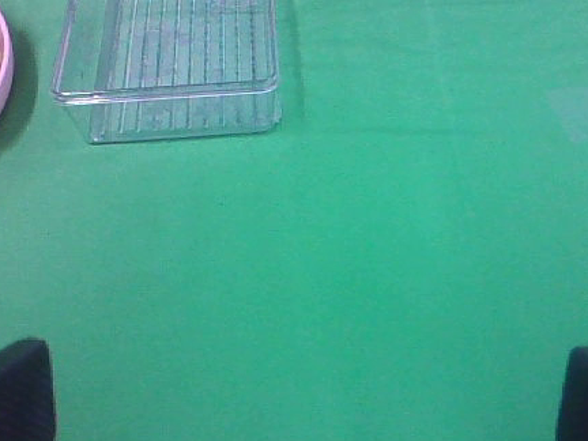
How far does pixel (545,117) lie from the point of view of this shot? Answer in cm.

43.0 cm

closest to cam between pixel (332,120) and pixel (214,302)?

pixel (214,302)

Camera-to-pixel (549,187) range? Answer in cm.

40.0 cm

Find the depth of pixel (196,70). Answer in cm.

46.5 cm

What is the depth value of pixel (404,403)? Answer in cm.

33.2 cm

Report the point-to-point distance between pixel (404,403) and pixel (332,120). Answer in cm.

18.8 cm

